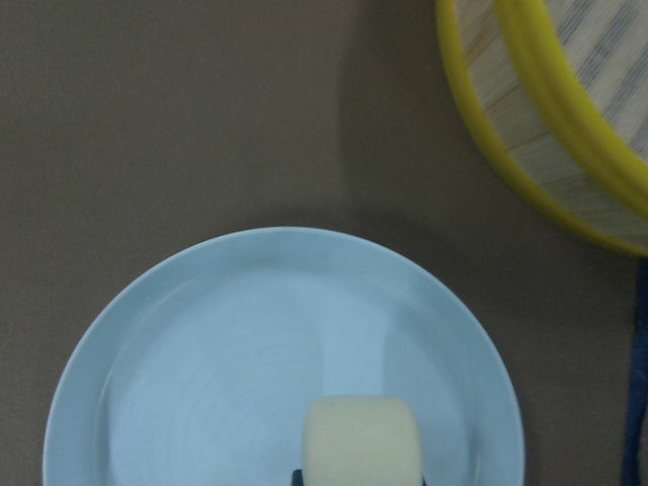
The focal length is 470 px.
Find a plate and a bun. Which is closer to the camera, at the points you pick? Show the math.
Plate: pixel (224, 345), depth ≈ 19.7 cm
Bun: pixel (363, 441), depth ≈ 13.1 cm
Depths: 13.1 < 19.7
Answer: bun
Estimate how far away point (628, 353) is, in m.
0.20
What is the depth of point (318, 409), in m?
0.14
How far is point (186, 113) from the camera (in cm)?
20.0
